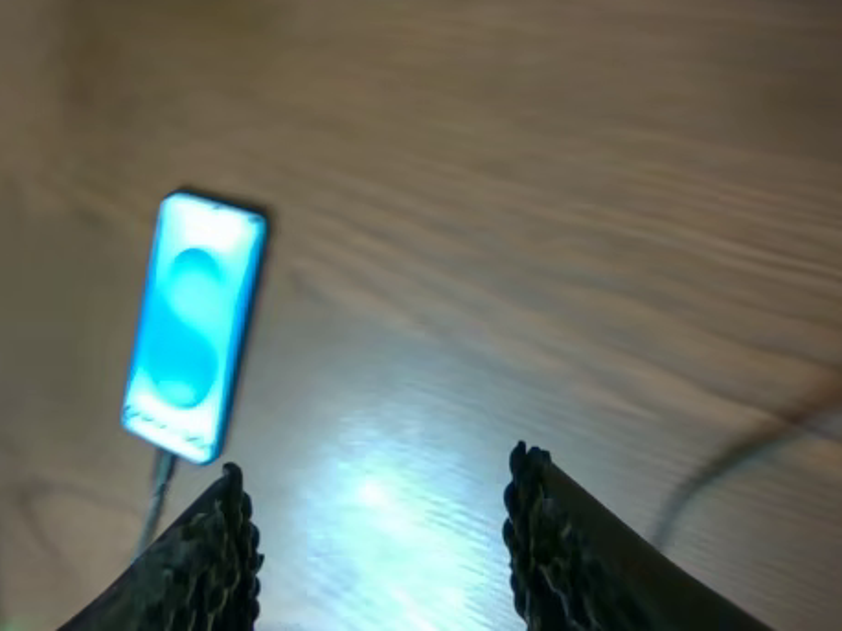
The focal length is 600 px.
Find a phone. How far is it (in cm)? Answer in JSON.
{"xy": [212, 229], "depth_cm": 35.5}
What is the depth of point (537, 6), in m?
0.29
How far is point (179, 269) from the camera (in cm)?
36.5
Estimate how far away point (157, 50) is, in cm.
37.1
